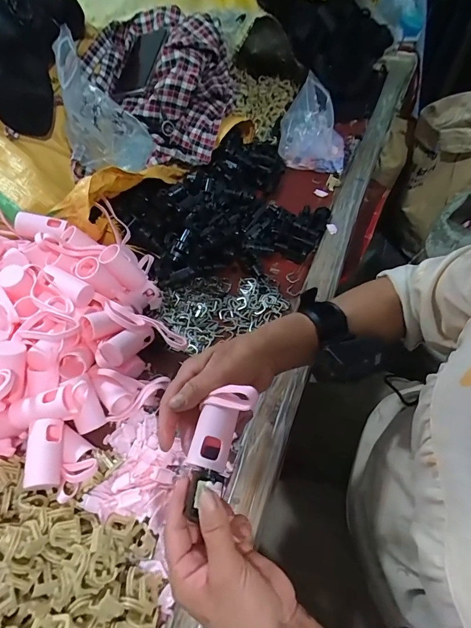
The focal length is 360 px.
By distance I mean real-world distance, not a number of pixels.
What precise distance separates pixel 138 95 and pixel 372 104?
52.2 cm

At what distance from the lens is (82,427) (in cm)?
39.2

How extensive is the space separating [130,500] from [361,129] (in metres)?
0.848

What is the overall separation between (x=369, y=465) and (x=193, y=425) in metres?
0.224

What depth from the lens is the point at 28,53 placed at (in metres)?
0.513

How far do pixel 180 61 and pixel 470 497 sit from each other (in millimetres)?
737

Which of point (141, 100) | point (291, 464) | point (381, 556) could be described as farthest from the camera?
point (141, 100)

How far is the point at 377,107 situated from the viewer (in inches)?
29.75

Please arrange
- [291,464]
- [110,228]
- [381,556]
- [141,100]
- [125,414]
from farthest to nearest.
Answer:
[141,100] > [291,464] > [110,228] > [125,414] > [381,556]

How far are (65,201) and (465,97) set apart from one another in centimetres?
120.7

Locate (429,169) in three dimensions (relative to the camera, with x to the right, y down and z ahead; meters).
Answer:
(0.616, -0.460, 1.132)

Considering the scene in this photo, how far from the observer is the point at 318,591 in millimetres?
394

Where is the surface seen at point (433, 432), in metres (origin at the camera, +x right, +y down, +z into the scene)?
(0.147, 0.088, 0.264)

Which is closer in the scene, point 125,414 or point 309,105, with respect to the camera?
point 125,414

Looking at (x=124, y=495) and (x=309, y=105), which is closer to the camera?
(x=124, y=495)

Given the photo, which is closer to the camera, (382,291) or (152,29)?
(382,291)

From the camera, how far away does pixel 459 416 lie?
25.3cm

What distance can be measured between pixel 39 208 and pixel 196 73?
0.378 meters

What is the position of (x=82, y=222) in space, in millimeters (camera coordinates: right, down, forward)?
(-201, -120, 466)

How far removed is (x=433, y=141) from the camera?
3.357 feet

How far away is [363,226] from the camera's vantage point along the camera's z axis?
89.7 cm

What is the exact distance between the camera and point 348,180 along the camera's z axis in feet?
2.156

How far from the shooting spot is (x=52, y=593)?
299 mm
